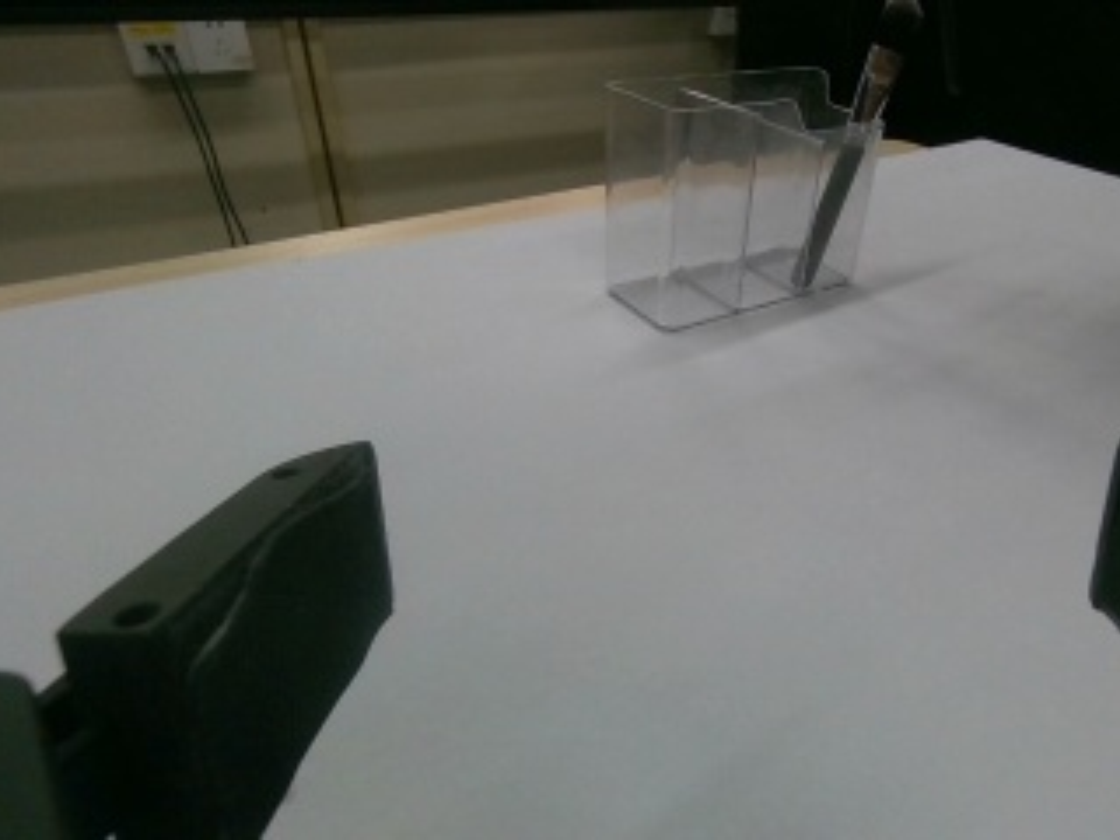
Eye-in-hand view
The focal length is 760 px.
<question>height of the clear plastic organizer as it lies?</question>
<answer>about 9.8cm</answer>
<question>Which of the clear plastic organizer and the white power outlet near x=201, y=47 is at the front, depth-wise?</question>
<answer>the clear plastic organizer</answer>
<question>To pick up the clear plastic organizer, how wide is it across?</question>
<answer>about 12.9cm</answer>
